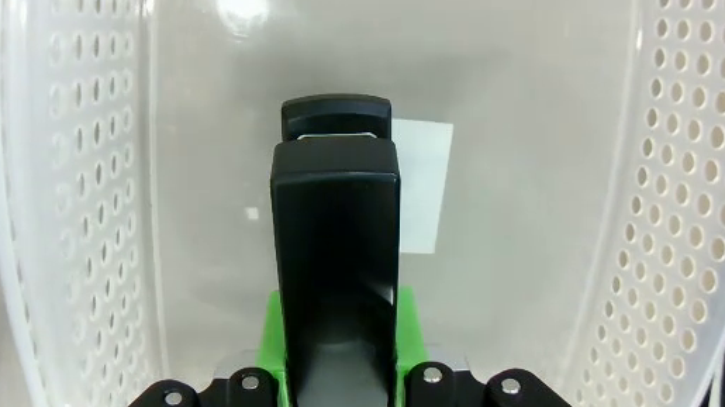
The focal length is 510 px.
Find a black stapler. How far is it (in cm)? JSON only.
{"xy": [335, 296], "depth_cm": 10.9}
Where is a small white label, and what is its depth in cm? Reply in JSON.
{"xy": [425, 188], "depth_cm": 18.4}
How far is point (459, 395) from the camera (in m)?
0.10
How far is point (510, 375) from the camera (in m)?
0.10
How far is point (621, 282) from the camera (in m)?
0.19
